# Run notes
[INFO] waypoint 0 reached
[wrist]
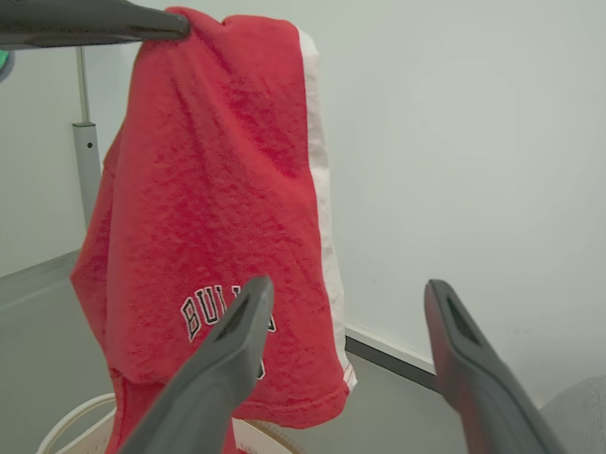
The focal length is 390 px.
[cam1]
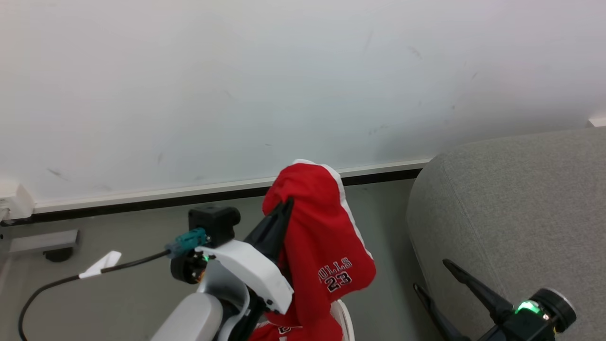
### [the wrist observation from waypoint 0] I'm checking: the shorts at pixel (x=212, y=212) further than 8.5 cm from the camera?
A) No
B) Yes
B

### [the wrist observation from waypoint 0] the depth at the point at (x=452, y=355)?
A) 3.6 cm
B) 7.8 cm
B

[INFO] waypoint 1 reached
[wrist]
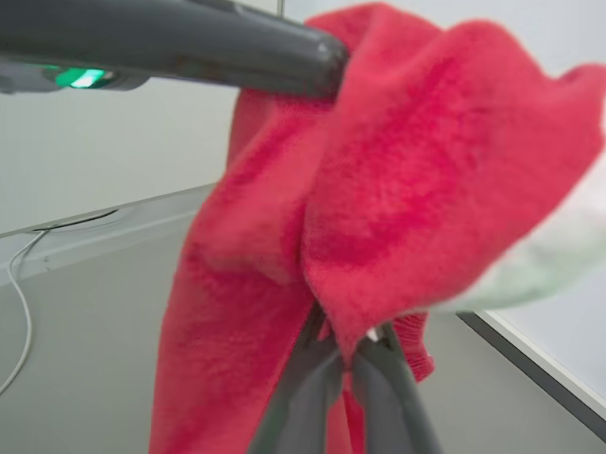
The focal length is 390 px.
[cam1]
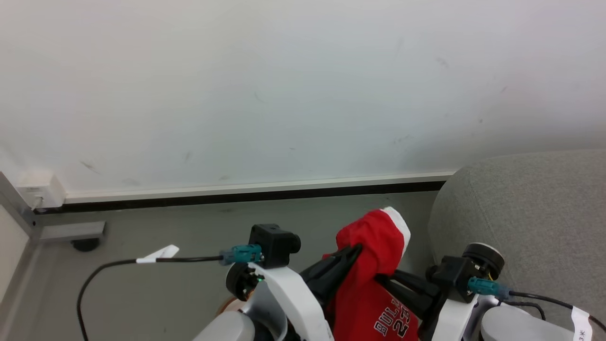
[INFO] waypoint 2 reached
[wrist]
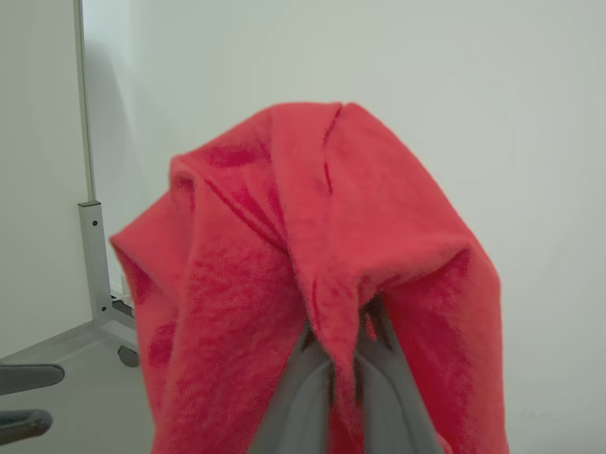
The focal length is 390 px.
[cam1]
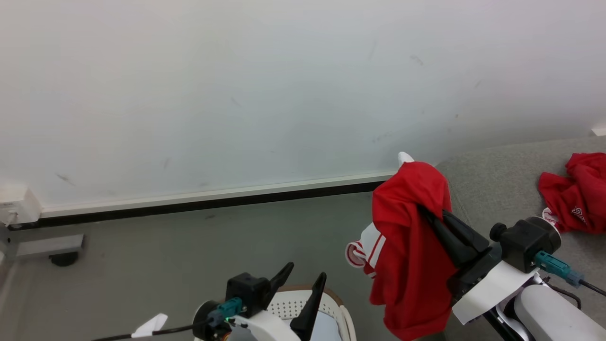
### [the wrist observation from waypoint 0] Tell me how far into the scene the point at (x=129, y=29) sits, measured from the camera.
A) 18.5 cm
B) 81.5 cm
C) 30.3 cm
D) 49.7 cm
A

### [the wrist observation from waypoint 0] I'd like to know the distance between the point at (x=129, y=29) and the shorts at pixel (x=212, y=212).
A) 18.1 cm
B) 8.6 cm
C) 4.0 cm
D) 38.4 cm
B

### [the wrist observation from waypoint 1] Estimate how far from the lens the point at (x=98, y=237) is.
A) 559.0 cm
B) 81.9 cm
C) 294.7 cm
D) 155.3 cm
B

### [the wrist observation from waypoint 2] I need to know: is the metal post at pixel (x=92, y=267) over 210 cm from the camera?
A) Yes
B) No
B

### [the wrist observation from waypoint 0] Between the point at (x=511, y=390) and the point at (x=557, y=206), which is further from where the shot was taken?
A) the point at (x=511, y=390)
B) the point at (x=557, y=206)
B

